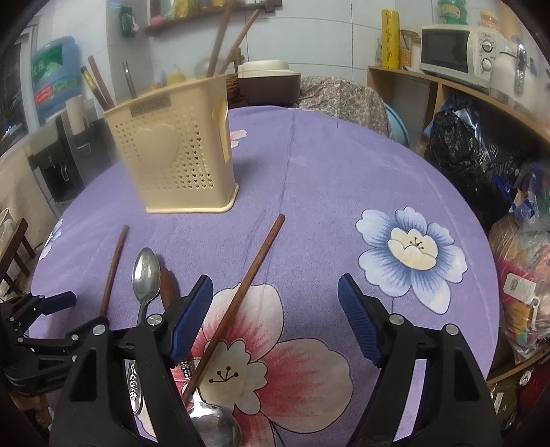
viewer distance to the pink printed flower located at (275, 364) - 12.5 cm
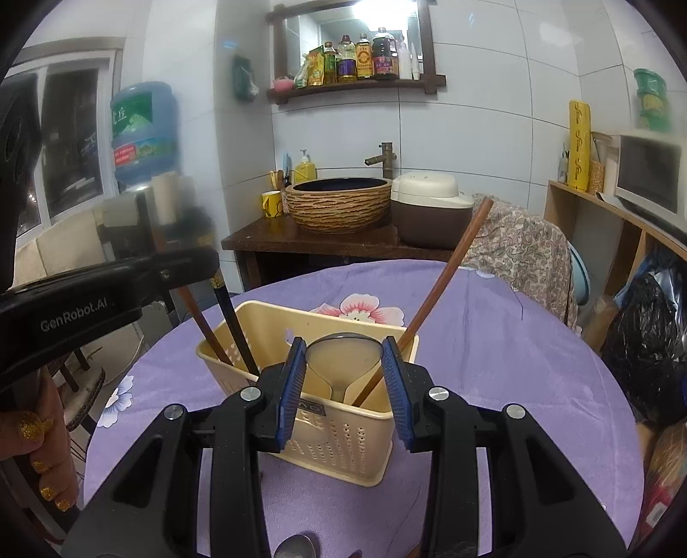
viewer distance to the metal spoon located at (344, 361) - 12.3 cm
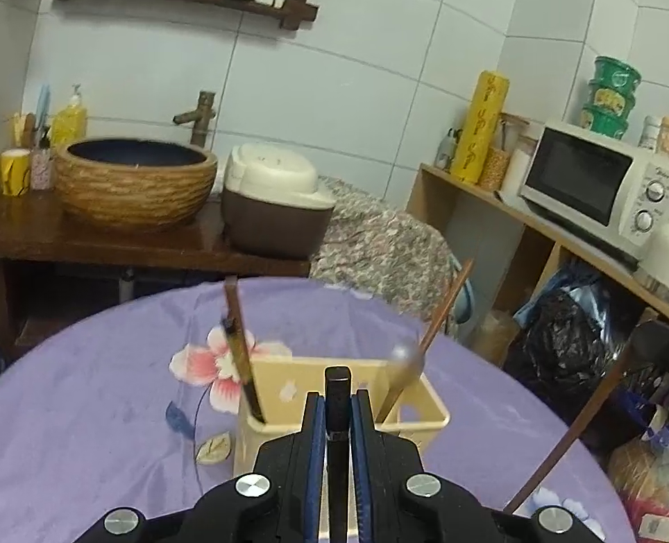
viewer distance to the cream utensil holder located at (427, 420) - 29.8 cm
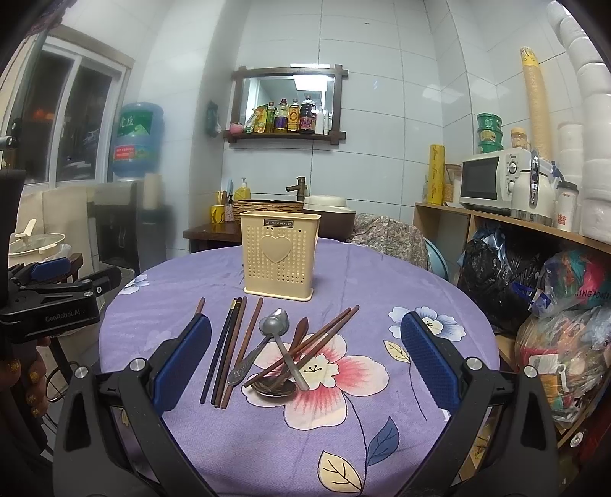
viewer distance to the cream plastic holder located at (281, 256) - 41.4 cm
